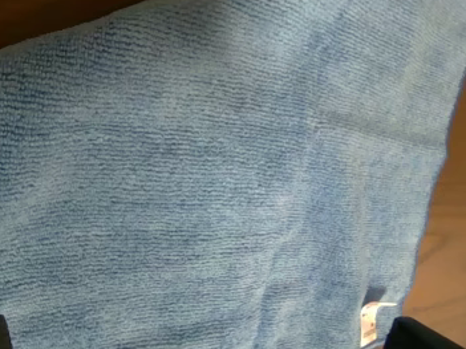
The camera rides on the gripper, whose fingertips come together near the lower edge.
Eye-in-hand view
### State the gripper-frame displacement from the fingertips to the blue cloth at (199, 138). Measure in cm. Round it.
right 0, up 1, forward 10

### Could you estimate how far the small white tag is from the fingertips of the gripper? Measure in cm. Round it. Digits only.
24

